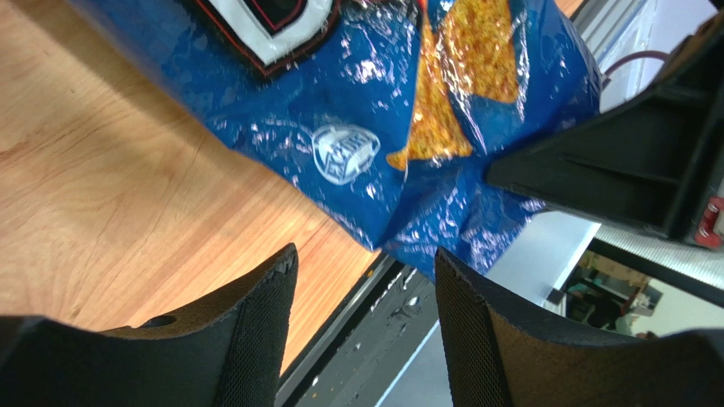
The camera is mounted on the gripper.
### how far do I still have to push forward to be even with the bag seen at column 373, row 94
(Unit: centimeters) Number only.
4.1

